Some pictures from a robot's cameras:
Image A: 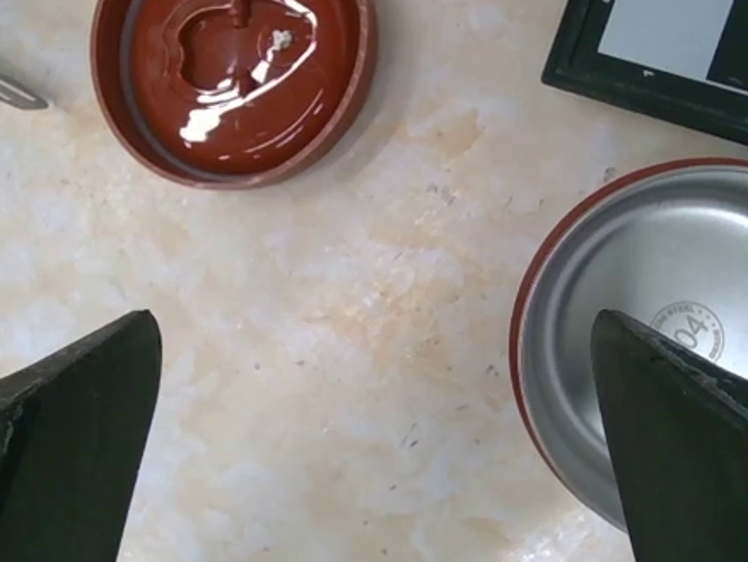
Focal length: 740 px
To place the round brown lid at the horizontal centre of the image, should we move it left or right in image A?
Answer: Right
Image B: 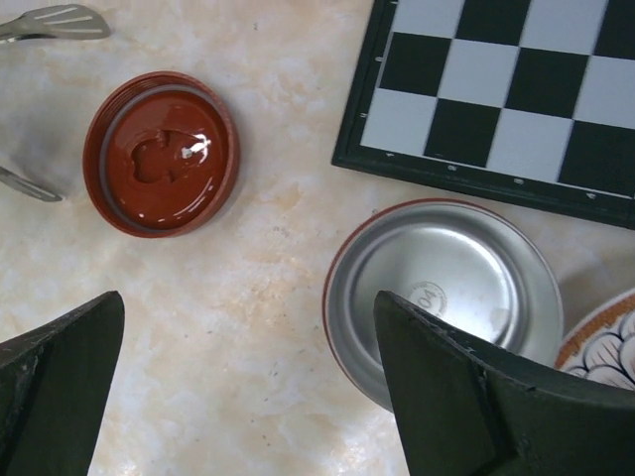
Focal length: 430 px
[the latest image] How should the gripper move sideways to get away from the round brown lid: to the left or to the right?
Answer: Right
